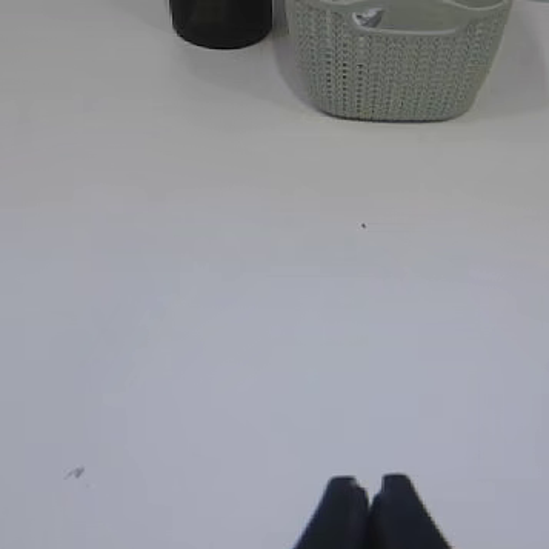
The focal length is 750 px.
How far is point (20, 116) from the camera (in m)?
0.518
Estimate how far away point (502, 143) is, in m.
0.535
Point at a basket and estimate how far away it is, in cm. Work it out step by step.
Pixel: (394, 63)
Edges: (296, 61), (492, 61)
Apparent span = 492 - 296 = 196 px
Real span ~ 13.5 cm
Distance from the camera = focal length * real span / apparent span = 750 * 13.5 / 196 = 51.7 cm
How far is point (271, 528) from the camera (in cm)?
34.7
